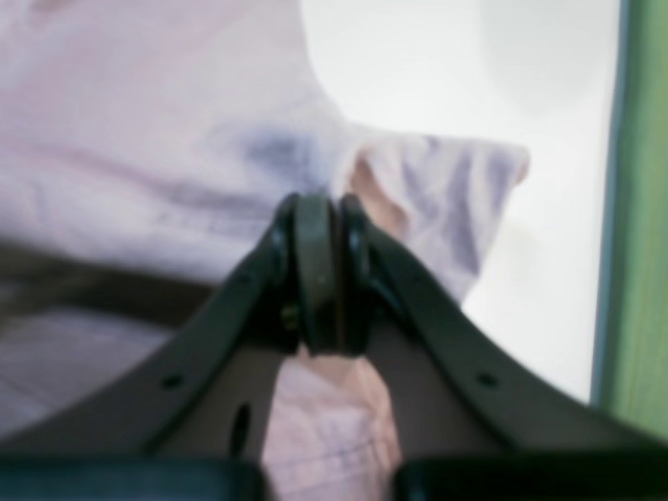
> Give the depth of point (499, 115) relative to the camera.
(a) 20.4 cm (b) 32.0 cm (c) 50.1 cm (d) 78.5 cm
a
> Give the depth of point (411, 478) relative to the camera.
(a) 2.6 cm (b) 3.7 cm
b
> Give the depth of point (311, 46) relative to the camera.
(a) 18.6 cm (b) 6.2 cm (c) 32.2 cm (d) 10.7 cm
a
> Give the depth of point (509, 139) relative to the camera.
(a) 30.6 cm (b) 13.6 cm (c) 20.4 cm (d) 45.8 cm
c
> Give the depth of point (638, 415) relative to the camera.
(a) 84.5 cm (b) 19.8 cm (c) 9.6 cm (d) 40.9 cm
b
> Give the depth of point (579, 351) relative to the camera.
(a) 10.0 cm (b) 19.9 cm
b
